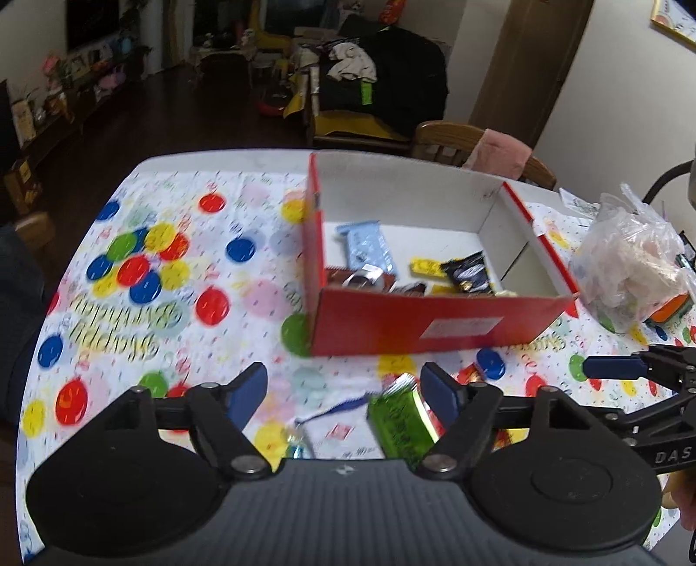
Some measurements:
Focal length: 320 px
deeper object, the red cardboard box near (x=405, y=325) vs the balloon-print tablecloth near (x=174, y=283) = the balloon-print tablecloth
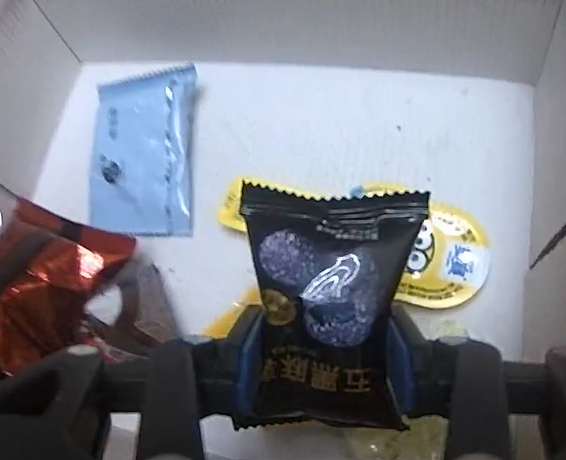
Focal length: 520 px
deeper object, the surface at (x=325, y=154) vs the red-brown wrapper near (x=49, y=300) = the surface at (x=325, y=154)
